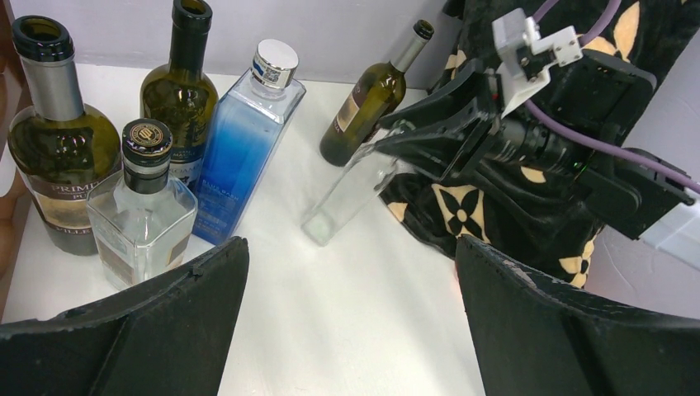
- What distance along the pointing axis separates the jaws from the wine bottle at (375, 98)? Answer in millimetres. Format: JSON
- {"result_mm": 382}
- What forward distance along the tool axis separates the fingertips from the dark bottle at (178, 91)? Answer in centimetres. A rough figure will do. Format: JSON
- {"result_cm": 22}
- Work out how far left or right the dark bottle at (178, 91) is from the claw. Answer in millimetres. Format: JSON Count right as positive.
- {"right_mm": -167}
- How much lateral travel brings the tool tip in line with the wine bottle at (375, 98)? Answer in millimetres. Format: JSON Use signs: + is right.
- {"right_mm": 34}
